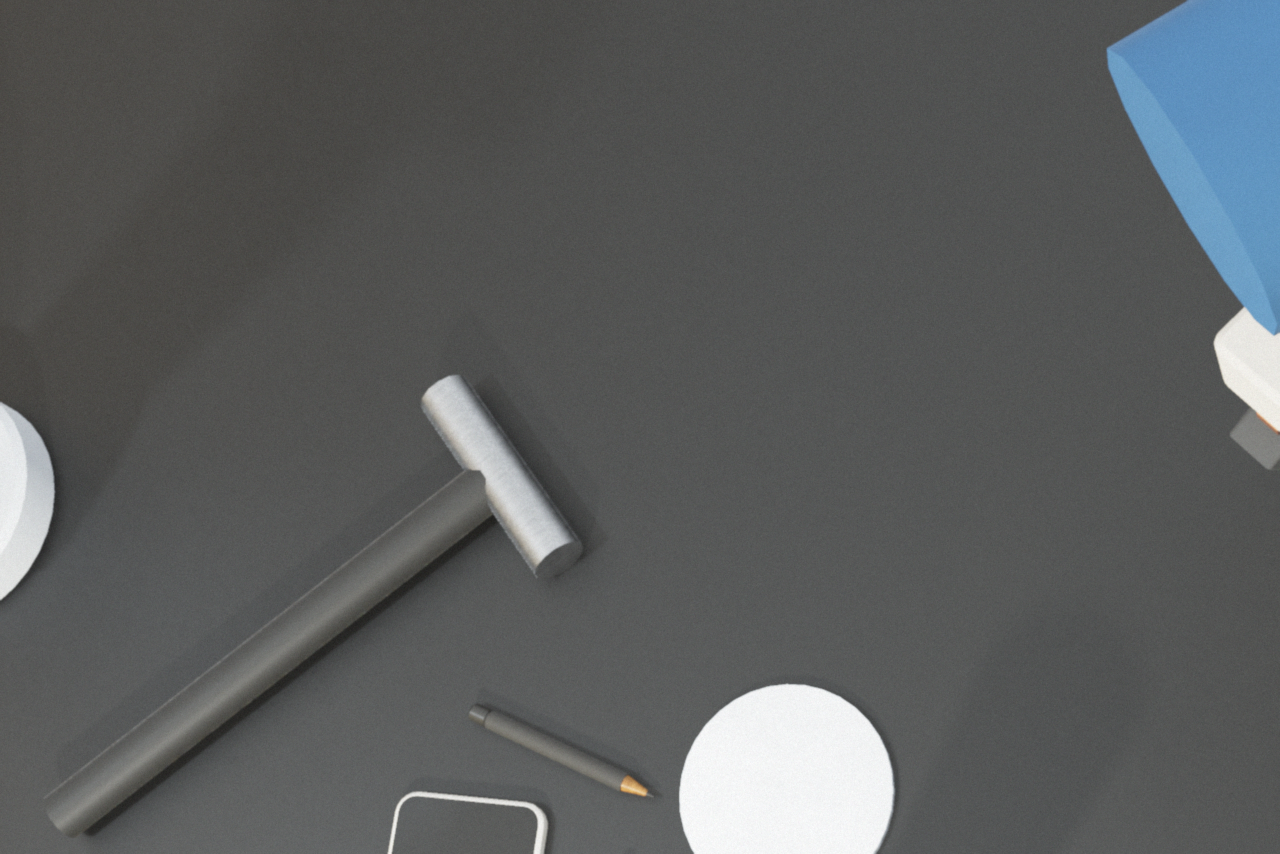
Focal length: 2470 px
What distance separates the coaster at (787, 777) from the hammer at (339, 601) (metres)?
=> 0.24 m
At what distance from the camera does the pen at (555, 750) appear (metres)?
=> 1.15 m
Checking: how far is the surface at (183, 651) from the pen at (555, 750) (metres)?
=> 0.21 m
